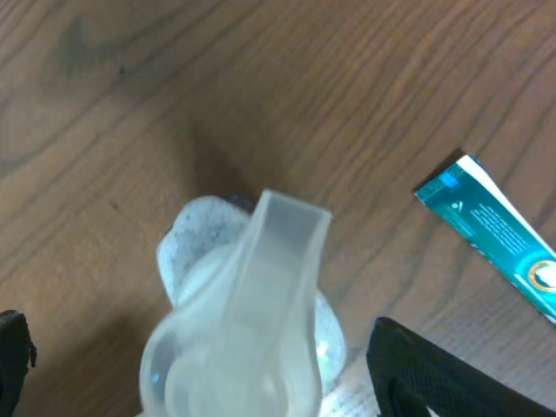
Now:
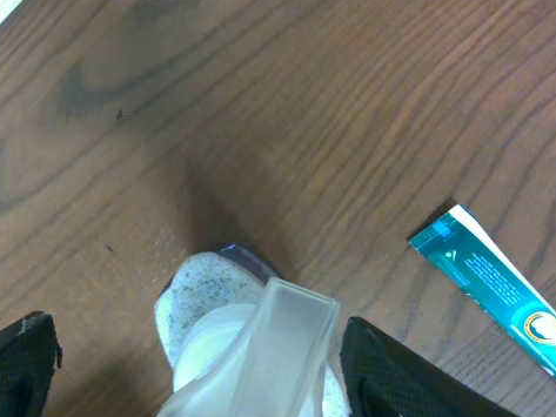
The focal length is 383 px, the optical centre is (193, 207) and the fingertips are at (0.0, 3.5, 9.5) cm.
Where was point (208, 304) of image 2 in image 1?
[209, 245]
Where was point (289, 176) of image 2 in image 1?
[294, 130]
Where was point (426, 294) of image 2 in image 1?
[430, 246]
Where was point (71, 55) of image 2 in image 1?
[70, 10]
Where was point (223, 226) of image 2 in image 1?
[226, 179]
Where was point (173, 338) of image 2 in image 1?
[175, 280]
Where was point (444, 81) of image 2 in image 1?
[457, 27]
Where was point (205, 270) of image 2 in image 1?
[205, 213]
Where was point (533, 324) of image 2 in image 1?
[537, 273]
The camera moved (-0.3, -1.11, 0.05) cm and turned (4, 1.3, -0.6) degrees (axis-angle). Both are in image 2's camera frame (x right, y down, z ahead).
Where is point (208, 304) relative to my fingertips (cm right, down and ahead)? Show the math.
In image 1: (209, 245)
Lens distortion: small
Corrected for the turn = (209, 245) rotated by (-4, -1.3, 0.6) degrees = (200, 272)
Parallax in y = 272 − 304 = -32 px
Pixels from centre = 272 − 207 = 65 px
Depth = (focal length × move down − pixels from centre × move ahead) / parallax = (383 × (-1.11) − 65 × 0.05) / (-32) = (-425.13 − 3.25) / (-32) = -428.38 / (-32) = 13.4 cm
Right of the camera = (x − centre x) × depth / focal length = (208 − 193) × 13.4 / 383 = 0.5 cm
Down from the camera = (y − centre y) × depth / focal length = (304 − 207) × 13.4 / 383 = 3.4 cm
From the fingertips = (right, down, depth) − fingertips = (0.5, 3.4, 13.4) − (0.0, 3.5, 9.5) = (0.5, -0.1, 3.9) cm
Between the fingers? no
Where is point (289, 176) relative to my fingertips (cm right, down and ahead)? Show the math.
In image 1: (294, 130)
Lens distortion: small, but the point shifts too little to triangulate reliably
Depth by eye ≈ 22.9 cm
Right of the camera = (x − centre x) × depth / focal length = (289 − 193) × 22.9 / 383 = 5.7 cm
Down from the camera = (y − centre y) × depth / focal length = (176 − 207) × 22.9 / 383 = -1.9 cm
From the fingertips = (right, down, depth) − fingertips = (5.7, -1.9, 22.9) − (0.0, 3.5, 9.5) = (5.7, -5.4, 13.4) cm
Between the fingers? no
